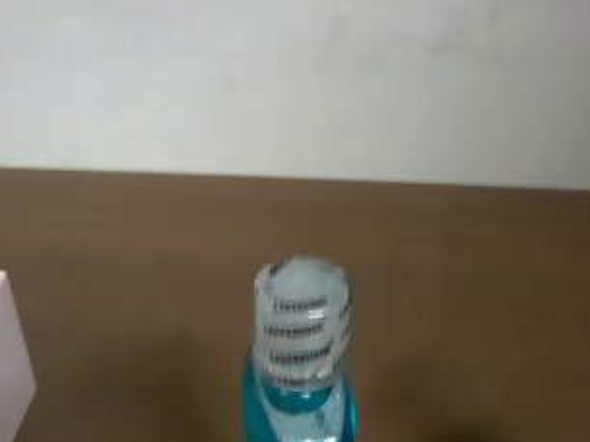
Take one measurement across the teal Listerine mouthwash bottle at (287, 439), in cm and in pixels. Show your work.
Actual size: about 3.6 cm
Opposite edges: (247, 439), (354, 439)
Size in pixels = 354 - 247 = 107 px
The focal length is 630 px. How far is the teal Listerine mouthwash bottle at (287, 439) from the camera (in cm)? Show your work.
Distance = focal length * actual size / size in pixels = 630 * 3.6 / 107 = 21.2 cm
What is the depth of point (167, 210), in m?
0.589
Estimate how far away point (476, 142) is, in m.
0.593
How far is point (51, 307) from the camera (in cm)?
47.5
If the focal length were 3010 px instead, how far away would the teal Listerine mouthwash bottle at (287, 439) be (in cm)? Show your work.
Distance = focal length * actual size / size in pixels = 3010 * 3.6 / 107 = 101.3 cm
